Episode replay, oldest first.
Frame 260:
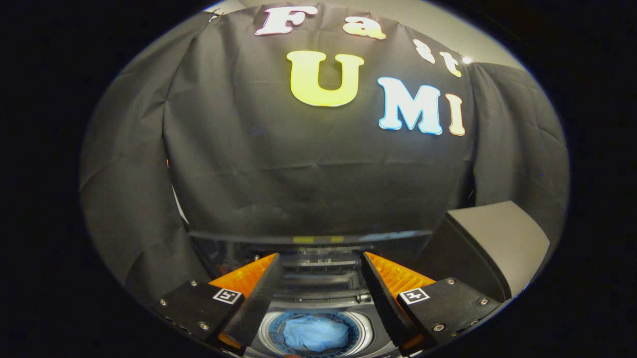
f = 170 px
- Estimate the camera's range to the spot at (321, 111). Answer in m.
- 0.608 meters
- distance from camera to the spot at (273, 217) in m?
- 0.673 meters
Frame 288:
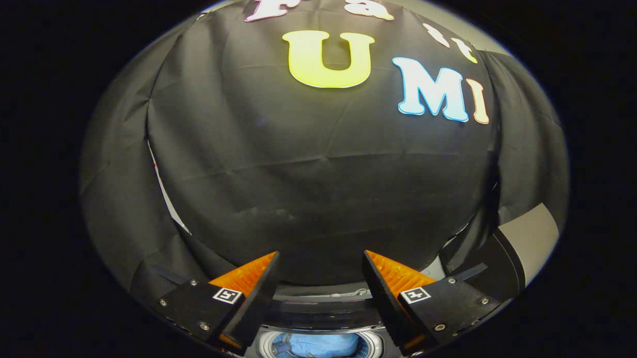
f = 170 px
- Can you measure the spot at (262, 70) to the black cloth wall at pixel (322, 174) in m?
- 0.463 meters
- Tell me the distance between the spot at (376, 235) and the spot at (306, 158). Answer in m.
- 0.479 meters
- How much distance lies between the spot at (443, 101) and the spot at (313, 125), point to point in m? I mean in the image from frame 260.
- 0.737 meters
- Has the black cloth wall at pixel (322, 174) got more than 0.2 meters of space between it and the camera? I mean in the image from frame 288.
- yes
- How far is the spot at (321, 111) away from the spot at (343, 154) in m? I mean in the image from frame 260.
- 0.219 meters
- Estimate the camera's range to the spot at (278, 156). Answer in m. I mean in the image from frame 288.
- 0.531 meters
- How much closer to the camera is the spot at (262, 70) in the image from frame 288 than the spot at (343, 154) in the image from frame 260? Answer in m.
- 0.255 meters
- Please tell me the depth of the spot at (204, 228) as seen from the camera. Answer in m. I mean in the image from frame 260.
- 0.599 meters
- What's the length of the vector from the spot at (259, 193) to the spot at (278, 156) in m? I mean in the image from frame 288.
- 0.158 meters
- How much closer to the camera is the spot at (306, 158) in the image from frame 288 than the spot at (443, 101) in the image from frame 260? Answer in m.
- 0.084 meters
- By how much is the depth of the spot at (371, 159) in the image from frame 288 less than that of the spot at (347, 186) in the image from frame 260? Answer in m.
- 0.141 meters
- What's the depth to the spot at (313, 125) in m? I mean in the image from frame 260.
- 0.620 meters
